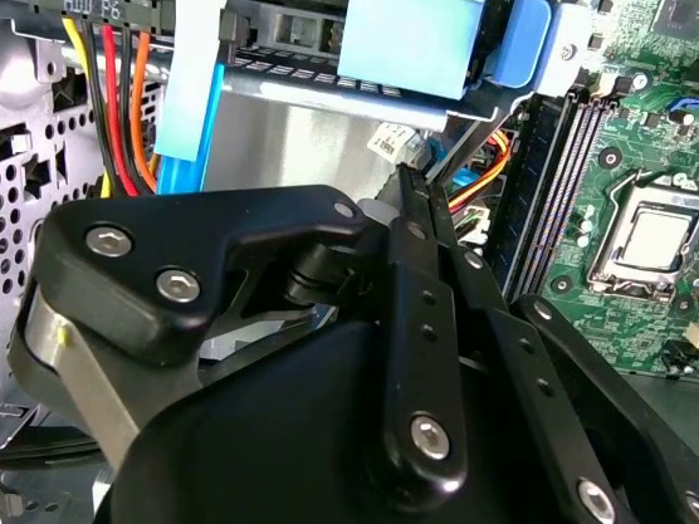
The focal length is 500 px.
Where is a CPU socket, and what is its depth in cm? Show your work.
Location: (659, 220)
Edges: (636, 297), (666, 176)
Size in pixels = sqrt((666 - 636)^2 + (297 - 176)^2) = 125 px
Actual size ≈ 7.0 cm
Distance = focal length * actual size / size in pixels = 500 * 7.0 / 125 = 28.0 cm
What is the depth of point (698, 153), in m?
0.252
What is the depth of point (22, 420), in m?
0.162
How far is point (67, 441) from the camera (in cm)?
16.5
